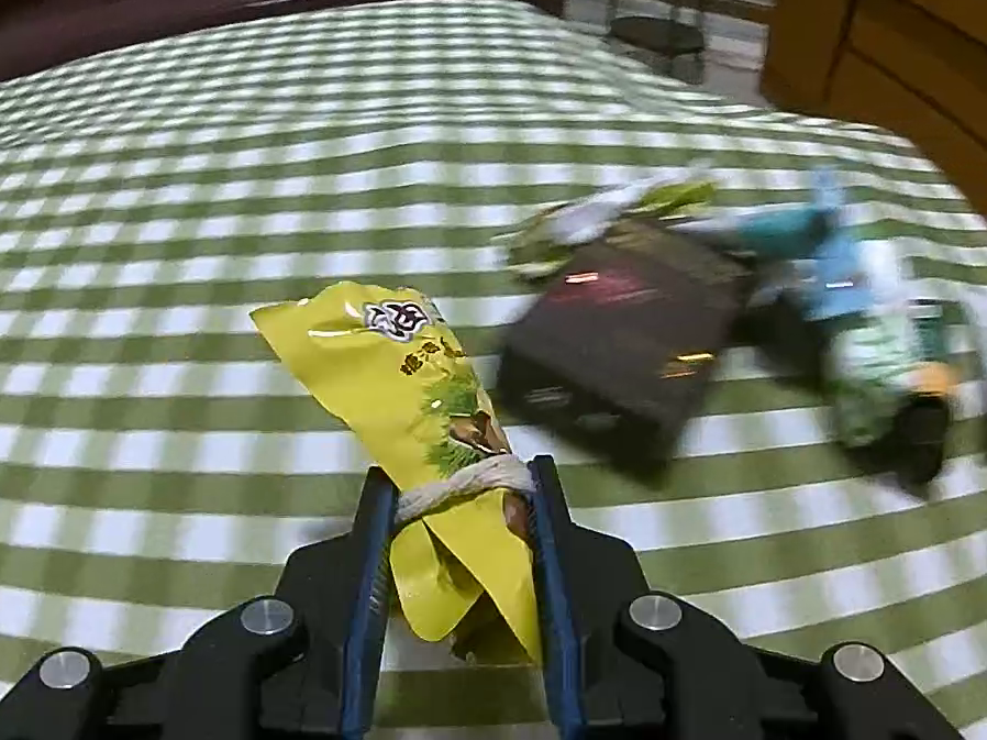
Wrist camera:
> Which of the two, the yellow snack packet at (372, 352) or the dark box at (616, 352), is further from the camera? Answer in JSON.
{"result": "dark box"}
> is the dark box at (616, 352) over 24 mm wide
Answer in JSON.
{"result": true}
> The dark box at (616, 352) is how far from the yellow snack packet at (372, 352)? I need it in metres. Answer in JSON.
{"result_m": 0.082}
